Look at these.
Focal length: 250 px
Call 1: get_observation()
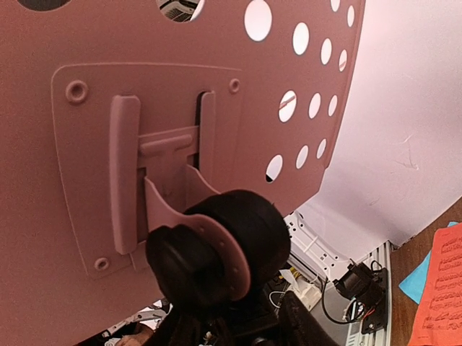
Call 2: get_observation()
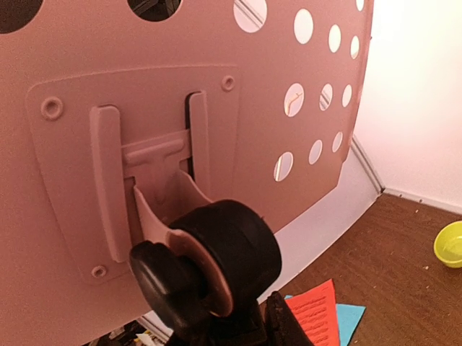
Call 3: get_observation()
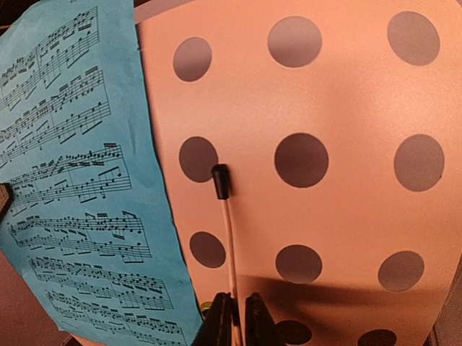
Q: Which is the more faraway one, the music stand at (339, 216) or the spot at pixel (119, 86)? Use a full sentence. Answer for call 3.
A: Given the music stand at (339, 216) and the spot at pixel (119, 86), the farther one from the lens is the spot at pixel (119, 86).
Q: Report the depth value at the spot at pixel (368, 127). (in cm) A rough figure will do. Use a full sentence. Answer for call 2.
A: The spot at pixel (368, 127) lies at roughly 69 cm from the camera.
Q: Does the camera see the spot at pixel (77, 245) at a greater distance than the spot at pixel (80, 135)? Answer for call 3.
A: Yes
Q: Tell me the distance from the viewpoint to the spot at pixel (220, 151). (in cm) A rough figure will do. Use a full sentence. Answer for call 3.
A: Judging by eye, the spot at pixel (220, 151) is 10 cm from the camera.
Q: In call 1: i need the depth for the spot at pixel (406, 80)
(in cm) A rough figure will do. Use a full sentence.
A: Measured from the camera, the spot at pixel (406, 80) is 47 cm away.
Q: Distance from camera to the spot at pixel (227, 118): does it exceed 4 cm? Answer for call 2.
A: Yes
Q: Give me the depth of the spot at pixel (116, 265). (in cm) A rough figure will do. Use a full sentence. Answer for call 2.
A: Relative to the camera, the spot at pixel (116, 265) sits at a depth of 9 cm.
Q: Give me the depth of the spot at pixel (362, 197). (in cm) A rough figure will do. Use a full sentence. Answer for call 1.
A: The camera depth at the spot at pixel (362, 197) is 65 cm.
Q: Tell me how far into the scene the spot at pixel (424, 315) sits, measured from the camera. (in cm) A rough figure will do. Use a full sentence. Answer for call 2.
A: The depth of the spot at pixel (424, 315) is 34 cm.
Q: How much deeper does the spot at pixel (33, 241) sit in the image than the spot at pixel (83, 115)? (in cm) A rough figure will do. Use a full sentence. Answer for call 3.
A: Along the optical axis, the spot at pixel (33, 241) lies beyond the spot at pixel (83, 115) by 5 cm.
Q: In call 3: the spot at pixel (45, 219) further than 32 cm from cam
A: No
